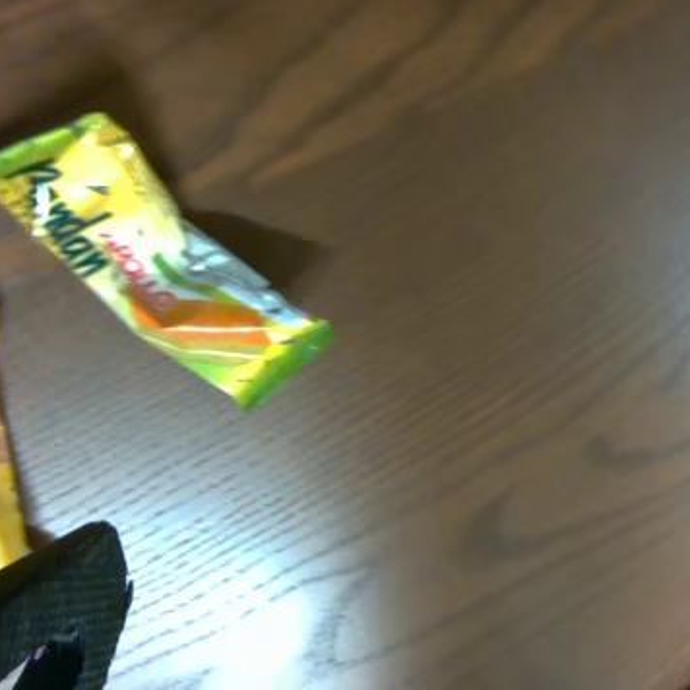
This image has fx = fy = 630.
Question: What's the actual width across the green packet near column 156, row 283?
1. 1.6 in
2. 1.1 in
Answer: 1

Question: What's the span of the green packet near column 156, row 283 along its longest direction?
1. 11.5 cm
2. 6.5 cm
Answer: 1

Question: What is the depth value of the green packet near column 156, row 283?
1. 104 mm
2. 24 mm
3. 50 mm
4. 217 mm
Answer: 4

